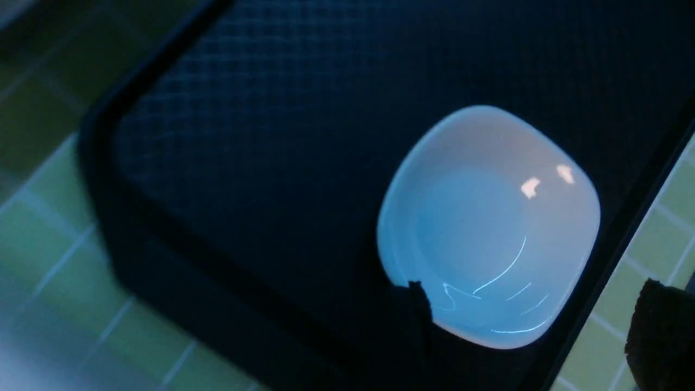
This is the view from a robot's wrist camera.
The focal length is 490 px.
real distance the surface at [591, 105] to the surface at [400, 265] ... 193 mm.
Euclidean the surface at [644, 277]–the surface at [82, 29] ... 398 mm.
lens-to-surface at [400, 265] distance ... 277 mm.
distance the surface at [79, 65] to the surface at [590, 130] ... 333 mm.
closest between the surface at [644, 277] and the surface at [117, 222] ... The surface at [117, 222].
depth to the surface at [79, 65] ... 281 mm.
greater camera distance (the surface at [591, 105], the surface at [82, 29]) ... The surface at [591, 105].
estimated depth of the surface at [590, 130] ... 349 mm.
